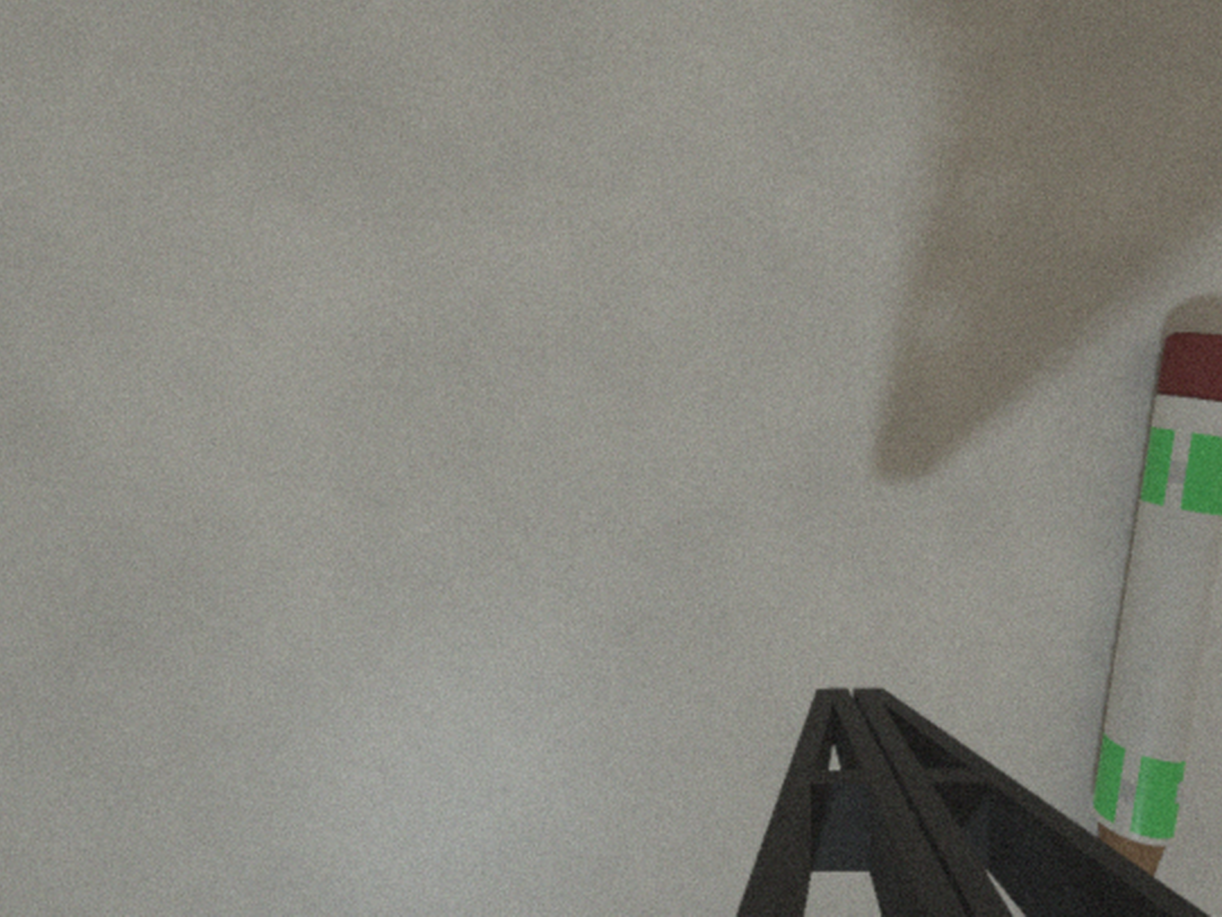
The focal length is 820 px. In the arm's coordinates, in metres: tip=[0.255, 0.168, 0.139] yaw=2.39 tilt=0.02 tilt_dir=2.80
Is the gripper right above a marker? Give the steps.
Marker: pixel (1171, 592)
Going straight down, the gripper lands at: (805, 610)
Error right in the picture ~ 0.065 m
Error up in the picture ~ 0.007 m
Picture right, in the arm's axes = (cos(yaw), sin(yaw)) = (cos(2.39), sin(2.39)) = (-0.731, 0.683)
Picture up, in the arm's axes = (-sin(yaw), cos(yaw)) = (-0.683, -0.731)
Move = error right * picture right + error up * picture up = 0.065 * (-0.731, 0.683) + 0.007 * (-0.683, -0.731) = (-0.052, 0.039) m
Target = tip + move = (0.255, 0.168) + (-0.052, 0.039) = (0.203, 0.207) m
Distance to move = sqrt((-0.052)**2 + 0.039**2) = 0.065 m
Lined up (within 0.02 m)? 0.065 >= 0.02, so no
